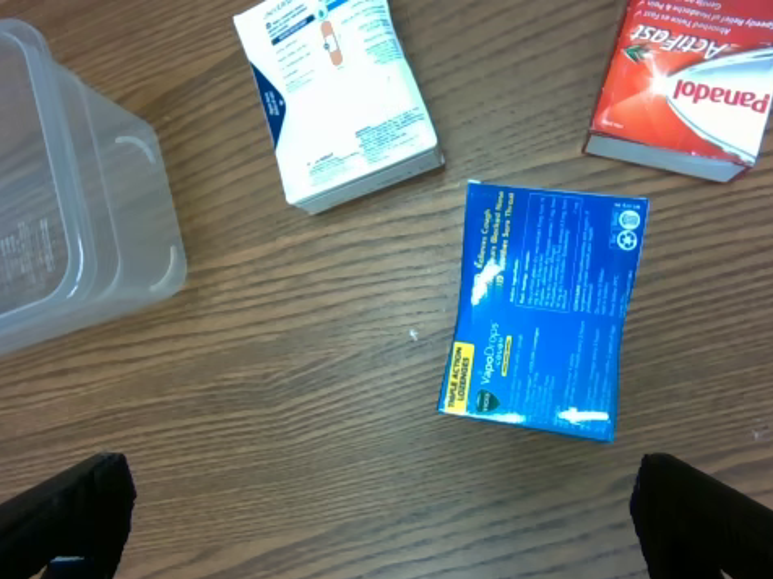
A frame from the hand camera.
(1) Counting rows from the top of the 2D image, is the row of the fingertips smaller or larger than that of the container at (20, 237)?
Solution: Larger.
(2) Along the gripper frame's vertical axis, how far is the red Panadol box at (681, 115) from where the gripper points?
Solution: Up: 4.5 cm.
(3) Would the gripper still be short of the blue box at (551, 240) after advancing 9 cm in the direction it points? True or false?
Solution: True.
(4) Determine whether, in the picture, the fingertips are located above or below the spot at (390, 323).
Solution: Below.
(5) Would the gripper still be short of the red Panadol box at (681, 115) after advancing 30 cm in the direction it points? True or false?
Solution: False.
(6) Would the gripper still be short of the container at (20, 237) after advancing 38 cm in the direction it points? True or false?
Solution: False.
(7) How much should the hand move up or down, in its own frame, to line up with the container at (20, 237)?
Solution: Down: 4.0 cm.
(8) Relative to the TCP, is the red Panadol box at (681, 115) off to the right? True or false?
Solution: True.
